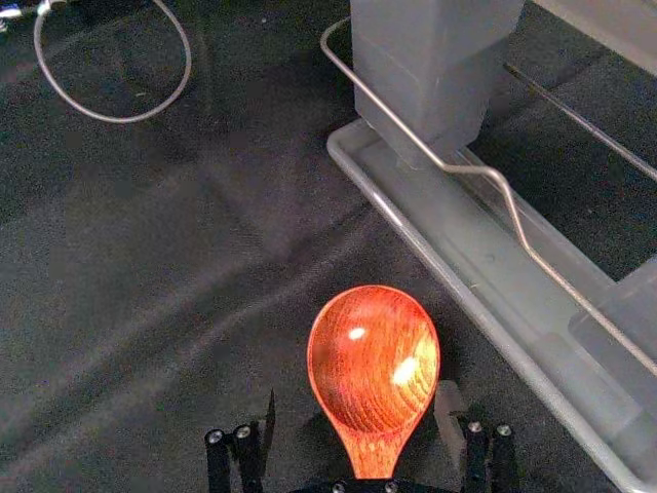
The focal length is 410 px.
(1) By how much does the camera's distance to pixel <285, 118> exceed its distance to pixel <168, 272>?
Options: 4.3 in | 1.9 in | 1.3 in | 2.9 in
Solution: 1.9 in
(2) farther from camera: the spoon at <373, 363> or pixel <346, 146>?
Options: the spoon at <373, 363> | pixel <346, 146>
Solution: pixel <346, 146>
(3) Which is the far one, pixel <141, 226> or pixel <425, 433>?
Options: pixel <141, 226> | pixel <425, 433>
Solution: pixel <141, 226>
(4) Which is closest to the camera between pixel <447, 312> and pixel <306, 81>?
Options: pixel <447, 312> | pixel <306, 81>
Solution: pixel <447, 312>
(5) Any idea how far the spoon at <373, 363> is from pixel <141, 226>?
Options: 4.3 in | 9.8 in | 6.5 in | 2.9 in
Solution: 6.5 in
